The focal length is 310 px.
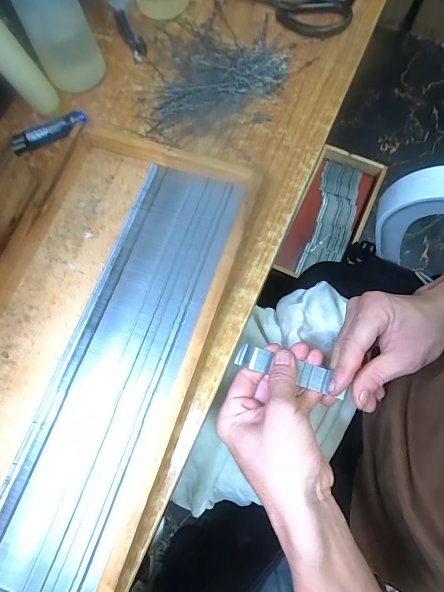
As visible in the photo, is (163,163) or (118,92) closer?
(163,163)

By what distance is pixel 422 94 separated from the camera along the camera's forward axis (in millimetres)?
1368

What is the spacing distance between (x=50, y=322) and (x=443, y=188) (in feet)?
1.664

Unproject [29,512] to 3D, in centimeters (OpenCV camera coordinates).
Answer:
(-15.0, 16.9, 23.5)

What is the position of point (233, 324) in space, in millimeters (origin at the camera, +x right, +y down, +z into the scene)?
(11, 27, 281)

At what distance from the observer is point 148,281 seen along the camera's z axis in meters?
0.292

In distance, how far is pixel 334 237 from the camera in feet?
3.013

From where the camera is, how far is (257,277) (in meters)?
0.296

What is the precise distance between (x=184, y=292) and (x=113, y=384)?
10.1 centimetres

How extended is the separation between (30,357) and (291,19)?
0.487 m

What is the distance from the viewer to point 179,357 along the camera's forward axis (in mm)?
264

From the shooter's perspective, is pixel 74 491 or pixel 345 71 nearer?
pixel 74 491

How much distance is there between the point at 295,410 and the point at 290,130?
0.293 m

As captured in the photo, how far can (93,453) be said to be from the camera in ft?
0.815

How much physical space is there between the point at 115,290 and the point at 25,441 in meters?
0.145

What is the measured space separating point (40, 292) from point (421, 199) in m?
0.487

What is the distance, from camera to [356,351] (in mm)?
262

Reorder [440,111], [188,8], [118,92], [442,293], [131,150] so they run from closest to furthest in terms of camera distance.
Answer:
[442,293], [131,150], [118,92], [188,8], [440,111]

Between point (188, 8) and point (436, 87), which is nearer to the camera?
point (188, 8)

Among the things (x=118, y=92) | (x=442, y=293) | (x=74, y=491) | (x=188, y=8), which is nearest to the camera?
(x=74, y=491)

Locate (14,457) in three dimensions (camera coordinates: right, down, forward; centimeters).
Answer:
(-16.9, 13.2, 24.8)

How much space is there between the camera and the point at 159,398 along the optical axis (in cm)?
25.1

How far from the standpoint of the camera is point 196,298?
0.282 meters
